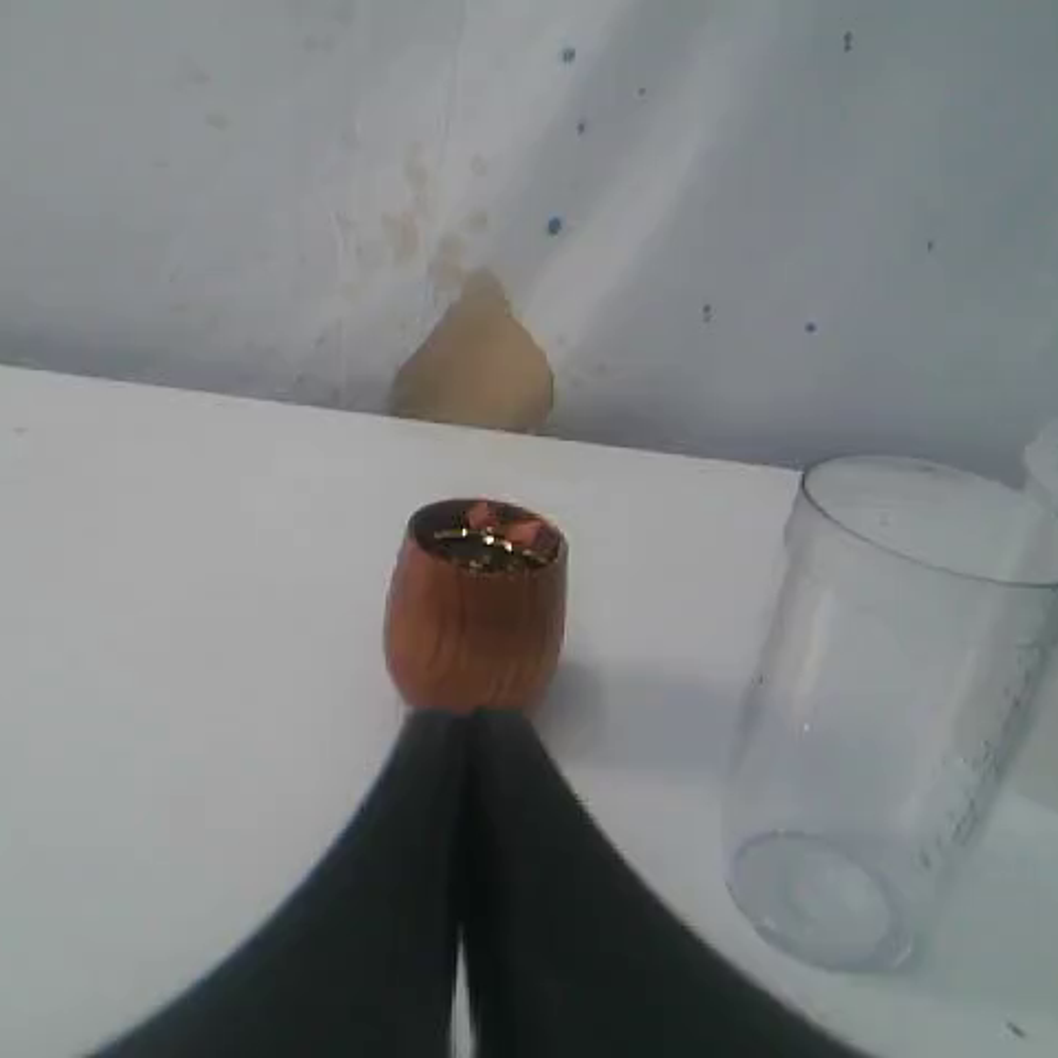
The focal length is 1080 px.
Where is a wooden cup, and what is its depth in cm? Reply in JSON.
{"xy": [474, 607], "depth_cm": 40.5}
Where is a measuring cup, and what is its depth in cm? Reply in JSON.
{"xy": [891, 704], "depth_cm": 30.6}
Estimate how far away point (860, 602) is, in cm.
30.2
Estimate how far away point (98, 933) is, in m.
0.328
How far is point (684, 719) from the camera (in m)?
0.469
